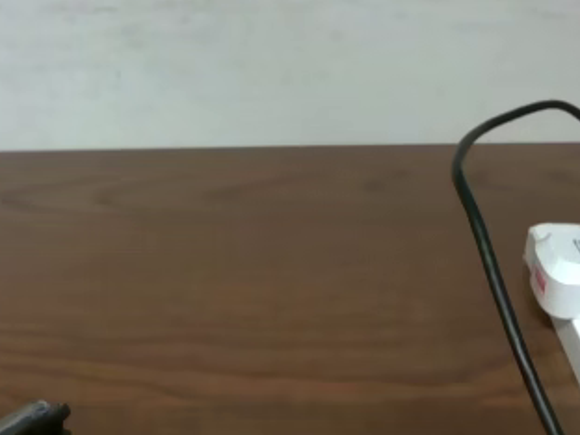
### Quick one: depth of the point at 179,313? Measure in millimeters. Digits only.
402

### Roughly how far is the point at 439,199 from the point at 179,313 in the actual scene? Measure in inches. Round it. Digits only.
9

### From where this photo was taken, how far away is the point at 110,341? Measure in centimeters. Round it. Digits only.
39

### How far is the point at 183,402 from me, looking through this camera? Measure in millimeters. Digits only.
331

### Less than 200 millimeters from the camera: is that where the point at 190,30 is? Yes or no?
No

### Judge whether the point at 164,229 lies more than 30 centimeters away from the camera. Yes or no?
Yes

